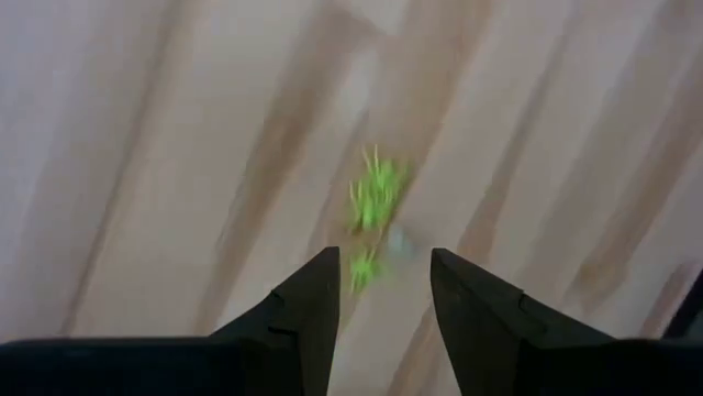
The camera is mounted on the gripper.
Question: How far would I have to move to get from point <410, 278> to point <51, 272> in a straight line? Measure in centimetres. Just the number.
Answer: 19.1

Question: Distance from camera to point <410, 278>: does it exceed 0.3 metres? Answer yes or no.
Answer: No.

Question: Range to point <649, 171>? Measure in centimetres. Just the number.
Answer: 22.8

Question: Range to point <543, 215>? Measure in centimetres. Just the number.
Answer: 22.2

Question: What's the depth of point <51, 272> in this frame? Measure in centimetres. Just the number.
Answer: 17.7

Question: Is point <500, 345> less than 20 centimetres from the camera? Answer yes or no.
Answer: Yes.

